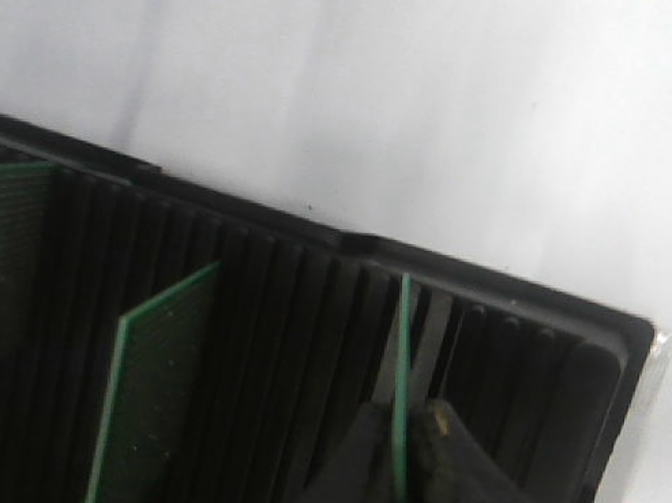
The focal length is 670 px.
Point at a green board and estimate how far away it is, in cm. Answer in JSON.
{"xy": [4, 194], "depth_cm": 18.9}
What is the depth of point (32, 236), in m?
0.206
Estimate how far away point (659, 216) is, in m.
0.197
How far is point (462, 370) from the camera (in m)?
0.182
